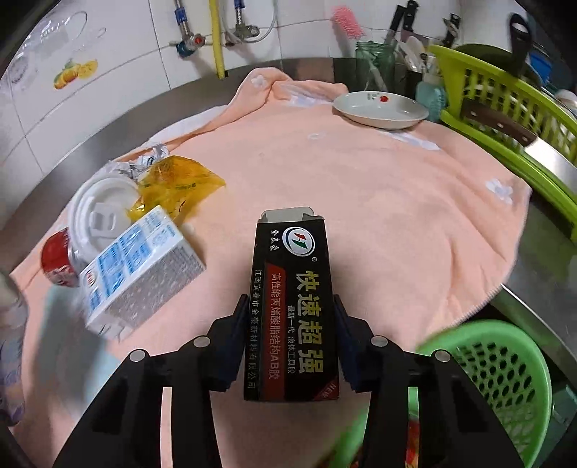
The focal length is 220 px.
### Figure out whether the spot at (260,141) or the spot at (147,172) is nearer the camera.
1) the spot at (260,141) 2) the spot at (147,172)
2

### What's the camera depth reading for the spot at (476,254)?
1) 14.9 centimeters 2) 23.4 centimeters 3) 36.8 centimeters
1

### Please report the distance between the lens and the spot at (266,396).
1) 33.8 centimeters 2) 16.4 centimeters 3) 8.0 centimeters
3

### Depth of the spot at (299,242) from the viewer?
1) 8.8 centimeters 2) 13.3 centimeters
2

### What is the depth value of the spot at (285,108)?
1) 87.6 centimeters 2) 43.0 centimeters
2

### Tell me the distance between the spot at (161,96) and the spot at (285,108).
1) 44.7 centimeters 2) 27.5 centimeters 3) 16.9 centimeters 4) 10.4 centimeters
2

